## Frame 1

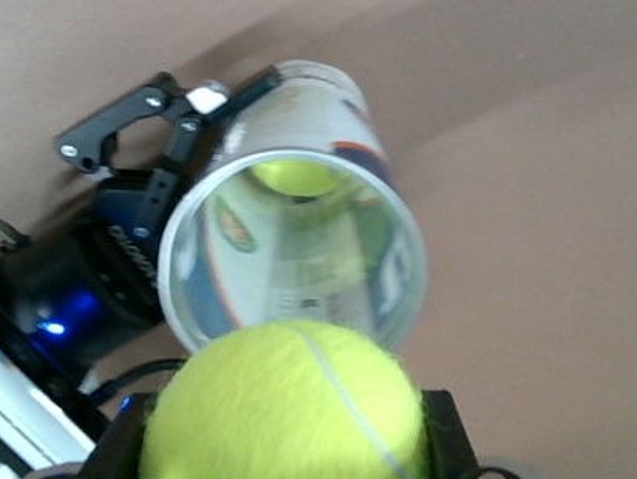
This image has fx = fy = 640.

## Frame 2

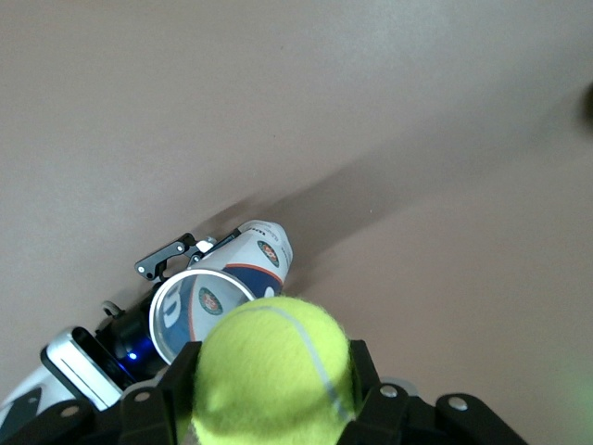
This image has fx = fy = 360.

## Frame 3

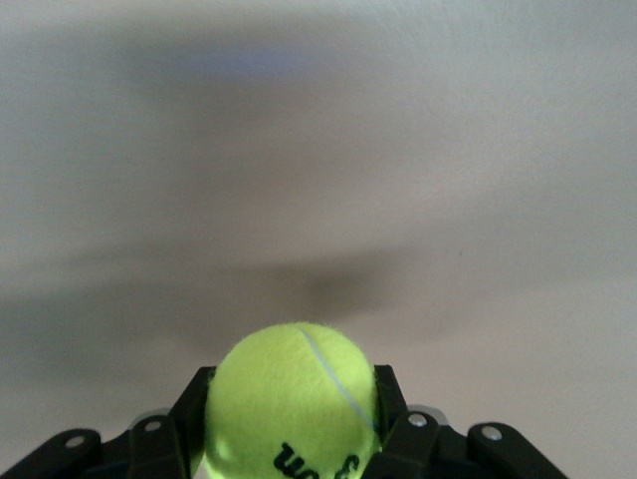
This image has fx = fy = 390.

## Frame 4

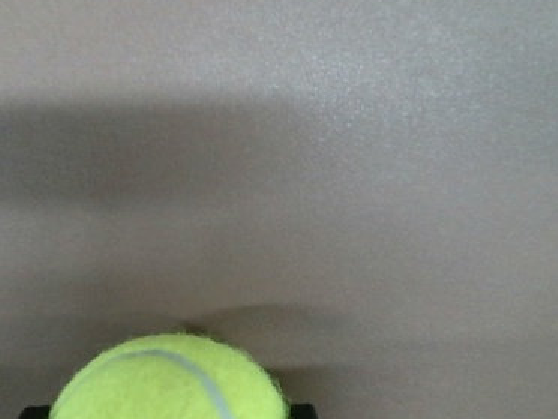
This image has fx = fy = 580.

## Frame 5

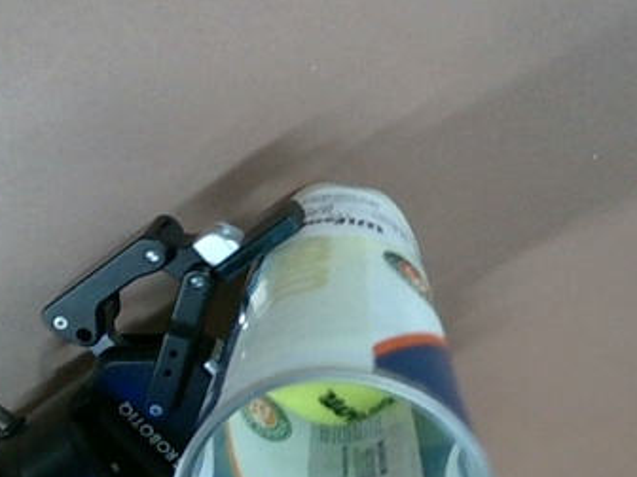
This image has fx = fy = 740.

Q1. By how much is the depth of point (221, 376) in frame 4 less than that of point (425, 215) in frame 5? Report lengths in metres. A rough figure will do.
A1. 0.23 m

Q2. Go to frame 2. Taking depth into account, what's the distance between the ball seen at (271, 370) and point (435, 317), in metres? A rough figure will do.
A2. about 0.39 m

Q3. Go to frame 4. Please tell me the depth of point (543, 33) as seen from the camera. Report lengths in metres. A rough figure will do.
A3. about 0.17 m

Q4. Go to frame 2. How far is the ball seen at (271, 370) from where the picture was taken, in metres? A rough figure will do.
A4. about 0.12 m

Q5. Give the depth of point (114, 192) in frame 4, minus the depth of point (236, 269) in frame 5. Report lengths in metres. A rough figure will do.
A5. -0.12 m

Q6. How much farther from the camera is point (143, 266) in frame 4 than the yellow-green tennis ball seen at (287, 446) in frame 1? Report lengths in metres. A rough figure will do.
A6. 0.04 m

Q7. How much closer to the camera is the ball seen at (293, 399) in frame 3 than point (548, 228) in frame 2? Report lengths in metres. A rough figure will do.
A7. 0.30 m

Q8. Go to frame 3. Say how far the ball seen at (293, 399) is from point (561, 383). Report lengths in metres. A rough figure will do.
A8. about 0.22 m

